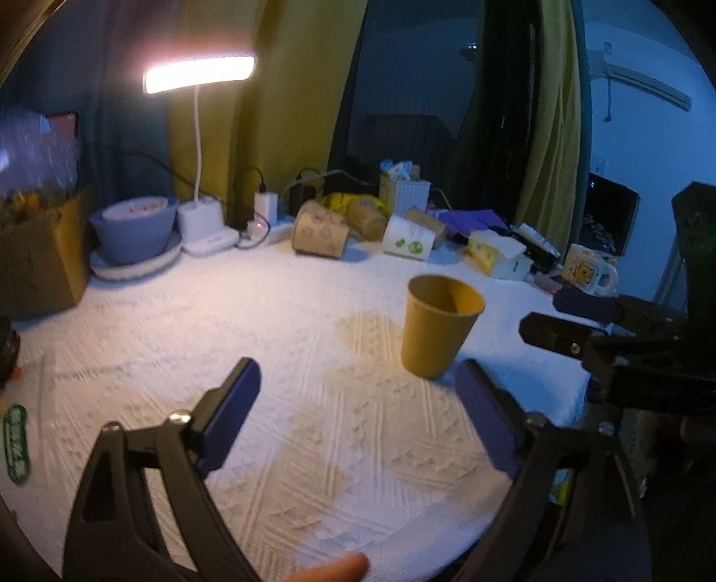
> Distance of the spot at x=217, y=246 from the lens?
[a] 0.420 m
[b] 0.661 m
a
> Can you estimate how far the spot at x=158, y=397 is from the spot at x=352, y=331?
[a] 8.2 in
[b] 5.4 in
a
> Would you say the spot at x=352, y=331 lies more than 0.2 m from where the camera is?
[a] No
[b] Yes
b
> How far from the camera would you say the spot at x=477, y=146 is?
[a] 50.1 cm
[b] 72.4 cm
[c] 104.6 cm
c
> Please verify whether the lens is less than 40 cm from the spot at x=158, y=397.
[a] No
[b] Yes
b
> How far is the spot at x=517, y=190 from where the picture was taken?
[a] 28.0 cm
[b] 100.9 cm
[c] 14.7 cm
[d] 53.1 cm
b
